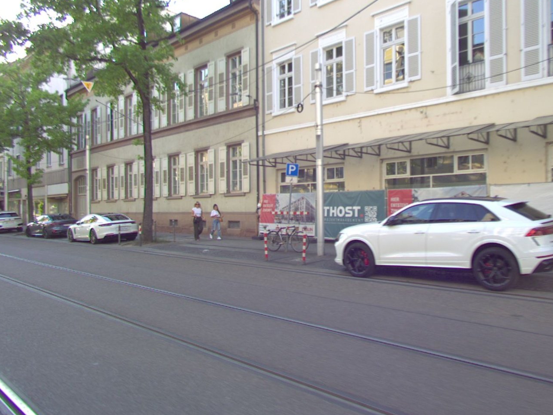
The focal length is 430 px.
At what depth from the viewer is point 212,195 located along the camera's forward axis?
23.2m

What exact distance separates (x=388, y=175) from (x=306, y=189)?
6.20 metres

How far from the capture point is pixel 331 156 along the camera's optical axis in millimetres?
17125

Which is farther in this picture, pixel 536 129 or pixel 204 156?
pixel 204 156

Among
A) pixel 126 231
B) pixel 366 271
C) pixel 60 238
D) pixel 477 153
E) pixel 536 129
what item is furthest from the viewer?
pixel 60 238

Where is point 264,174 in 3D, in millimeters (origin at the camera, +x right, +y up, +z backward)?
(-546, 1506, -20184)

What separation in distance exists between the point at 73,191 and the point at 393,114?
30.9 meters

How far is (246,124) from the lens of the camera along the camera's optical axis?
21.2 metres

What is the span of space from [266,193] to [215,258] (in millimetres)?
6364

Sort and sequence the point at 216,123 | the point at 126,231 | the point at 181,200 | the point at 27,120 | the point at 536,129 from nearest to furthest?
the point at 536,129 → the point at 126,231 → the point at 216,123 → the point at 181,200 → the point at 27,120

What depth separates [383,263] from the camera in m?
9.18

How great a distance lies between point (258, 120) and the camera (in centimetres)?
2051

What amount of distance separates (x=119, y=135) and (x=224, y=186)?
12.6 metres

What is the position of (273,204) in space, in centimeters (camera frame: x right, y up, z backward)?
(-11, 11, -1921)

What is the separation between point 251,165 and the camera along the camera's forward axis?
20858mm

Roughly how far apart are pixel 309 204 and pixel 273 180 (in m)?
2.91

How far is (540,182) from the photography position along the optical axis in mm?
10979

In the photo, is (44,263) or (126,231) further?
(126,231)

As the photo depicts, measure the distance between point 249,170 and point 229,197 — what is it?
2040 millimetres

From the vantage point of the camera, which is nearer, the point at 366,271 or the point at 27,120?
the point at 366,271

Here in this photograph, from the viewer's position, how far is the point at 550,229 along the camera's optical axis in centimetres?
730

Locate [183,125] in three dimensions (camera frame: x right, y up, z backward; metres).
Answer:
(-5.24, 4.51, -25.12)

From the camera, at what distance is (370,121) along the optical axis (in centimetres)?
1588
